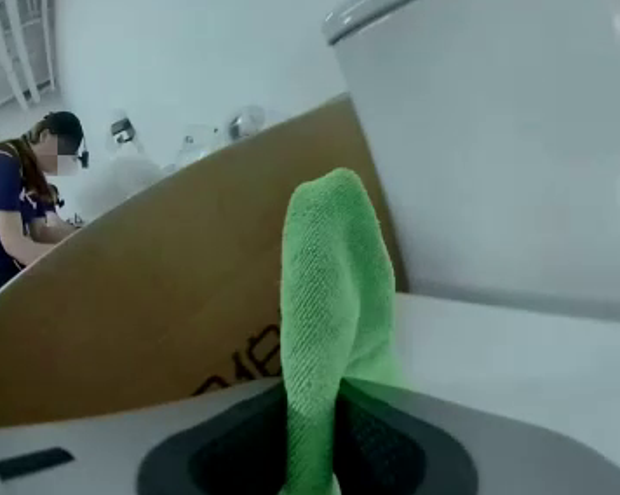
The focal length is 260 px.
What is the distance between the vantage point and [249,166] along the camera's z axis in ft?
0.894

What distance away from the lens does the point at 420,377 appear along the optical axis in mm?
193

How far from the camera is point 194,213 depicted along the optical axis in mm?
238

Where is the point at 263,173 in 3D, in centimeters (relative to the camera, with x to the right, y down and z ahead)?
(-5.2, -8.3, 28.6)

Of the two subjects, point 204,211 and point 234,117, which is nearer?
point 204,211

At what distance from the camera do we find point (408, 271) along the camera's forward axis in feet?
1.009

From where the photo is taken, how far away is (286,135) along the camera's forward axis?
0.974 feet

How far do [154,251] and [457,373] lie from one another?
27.6cm

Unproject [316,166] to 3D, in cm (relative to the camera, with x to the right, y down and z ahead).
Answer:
(0.8, -10.7, 33.8)

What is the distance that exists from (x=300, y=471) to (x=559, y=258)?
0.253m

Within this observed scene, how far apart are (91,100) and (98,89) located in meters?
0.355

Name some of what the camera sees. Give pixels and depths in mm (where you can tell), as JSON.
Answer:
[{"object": "green cloth", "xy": [336, 278], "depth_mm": 99}, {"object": "white toilet lid", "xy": [580, 375]}]

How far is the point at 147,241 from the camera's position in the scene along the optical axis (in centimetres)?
21.1

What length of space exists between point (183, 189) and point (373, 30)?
213mm

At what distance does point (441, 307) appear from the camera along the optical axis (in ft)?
0.760

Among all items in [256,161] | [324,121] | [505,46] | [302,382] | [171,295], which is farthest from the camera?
[324,121]

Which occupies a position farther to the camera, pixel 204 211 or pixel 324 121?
pixel 324 121

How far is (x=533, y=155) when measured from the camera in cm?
15.6
